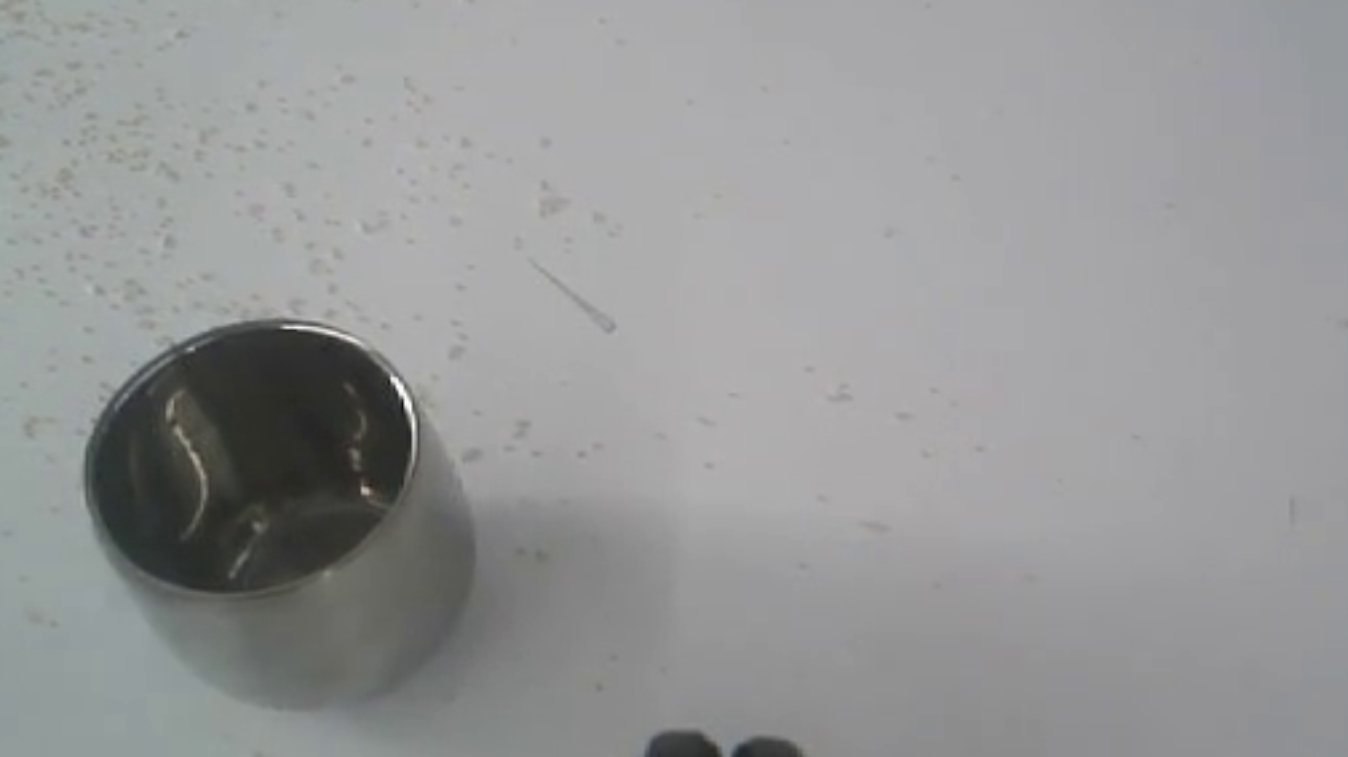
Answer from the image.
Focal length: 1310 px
breadth of the small steel cup: 7.2cm.
the small steel cup distance from viewpoint: 35.9cm.
